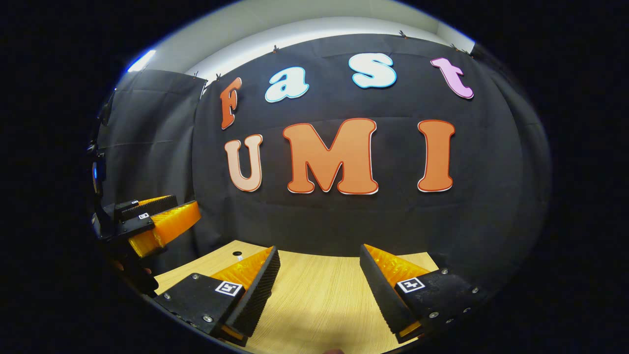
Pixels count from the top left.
Tell me how far into the scene the spot at pixel (236,138) sits, measured from the camera. Use meters.
0.669 m

Tell me how far into the scene the spot at pixel (322,183) sits, measured from the camera. Use meters.
0.562 m

Tell me how far into the scene the spot at pixel (301,66) sits, measured from the camera. Use meters.
0.524 m

Tell me how far into the scene the spot at pixel (359,95) sits, measured from the camera. Use meters.
0.473 m

